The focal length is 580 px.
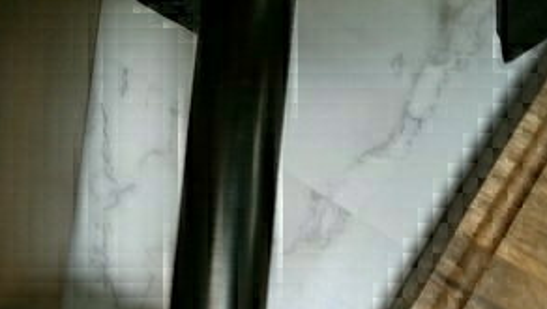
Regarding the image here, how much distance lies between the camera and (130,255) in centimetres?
20.0

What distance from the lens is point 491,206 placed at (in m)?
0.196

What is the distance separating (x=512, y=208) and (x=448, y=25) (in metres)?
0.070

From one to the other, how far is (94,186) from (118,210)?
0.012 meters

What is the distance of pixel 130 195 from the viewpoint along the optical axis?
201mm

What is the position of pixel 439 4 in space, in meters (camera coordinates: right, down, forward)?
(0.061, -0.055, 0.218)

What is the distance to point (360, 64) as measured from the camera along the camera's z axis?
214 mm

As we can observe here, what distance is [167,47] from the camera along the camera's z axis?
0.208 m

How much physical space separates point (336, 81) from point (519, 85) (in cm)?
6.5

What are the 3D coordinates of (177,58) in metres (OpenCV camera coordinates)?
(-0.035, -0.035, 0.209)

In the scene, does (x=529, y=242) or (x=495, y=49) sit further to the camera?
(x=495, y=49)

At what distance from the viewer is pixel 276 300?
203 mm

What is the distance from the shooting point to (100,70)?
0.671ft

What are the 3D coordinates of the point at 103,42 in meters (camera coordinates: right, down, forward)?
(-0.061, -0.041, 0.206)

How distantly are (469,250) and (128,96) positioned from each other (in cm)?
12.7

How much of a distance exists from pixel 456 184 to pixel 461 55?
0.155 ft

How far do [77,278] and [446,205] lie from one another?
0.432ft

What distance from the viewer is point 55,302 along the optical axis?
18.4 cm

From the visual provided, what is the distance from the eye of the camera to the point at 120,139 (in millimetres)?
202
